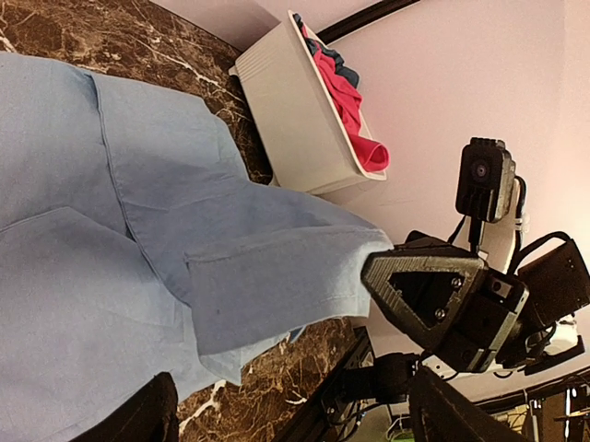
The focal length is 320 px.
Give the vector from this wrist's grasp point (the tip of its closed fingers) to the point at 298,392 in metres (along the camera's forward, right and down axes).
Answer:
(0.334, 0.014, 0.201)

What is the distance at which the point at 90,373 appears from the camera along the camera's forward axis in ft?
0.639

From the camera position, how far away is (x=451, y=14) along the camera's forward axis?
589mm

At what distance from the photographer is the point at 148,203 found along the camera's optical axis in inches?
12.21

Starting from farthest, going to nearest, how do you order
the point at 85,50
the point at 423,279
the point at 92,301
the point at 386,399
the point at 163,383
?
the point at 386,399 > the point at 85,50 > the point at 92,301 > the point at 423,279 > the point at 163,383

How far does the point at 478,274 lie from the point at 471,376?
64.9 centimetres

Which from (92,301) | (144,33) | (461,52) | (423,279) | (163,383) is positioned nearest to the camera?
(163,383)

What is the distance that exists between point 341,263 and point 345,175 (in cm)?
36.0

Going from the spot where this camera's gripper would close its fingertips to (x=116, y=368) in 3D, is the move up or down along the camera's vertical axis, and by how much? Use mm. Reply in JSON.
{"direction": "down", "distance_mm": 67}

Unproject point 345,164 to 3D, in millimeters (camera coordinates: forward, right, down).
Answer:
(476, 89, -89)

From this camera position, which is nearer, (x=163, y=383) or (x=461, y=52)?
(x=163, y=383)

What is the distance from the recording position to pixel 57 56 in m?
0.251

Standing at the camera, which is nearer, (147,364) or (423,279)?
(423,279)

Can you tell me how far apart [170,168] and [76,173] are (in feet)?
0.403

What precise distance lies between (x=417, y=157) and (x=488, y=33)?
1.221 ft

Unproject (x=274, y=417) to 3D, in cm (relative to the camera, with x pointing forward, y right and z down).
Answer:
(36.4, -1.7, 25.9)

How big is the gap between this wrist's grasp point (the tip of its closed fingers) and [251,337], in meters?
0.050

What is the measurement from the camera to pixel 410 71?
65.6cm

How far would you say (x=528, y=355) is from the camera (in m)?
0.217

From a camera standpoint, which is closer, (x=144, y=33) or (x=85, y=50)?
(x=85, y=50)

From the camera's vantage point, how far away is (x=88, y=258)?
23.0 centimetres

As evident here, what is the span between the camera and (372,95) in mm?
705

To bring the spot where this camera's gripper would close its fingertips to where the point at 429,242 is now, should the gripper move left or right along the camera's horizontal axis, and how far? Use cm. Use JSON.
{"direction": "right", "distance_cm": 8.5}

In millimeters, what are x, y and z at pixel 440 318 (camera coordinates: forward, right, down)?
(169, 92, 57)

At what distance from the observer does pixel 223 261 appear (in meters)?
0.156

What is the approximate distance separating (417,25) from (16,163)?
32.67 inches

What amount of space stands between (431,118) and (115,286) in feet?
2.262
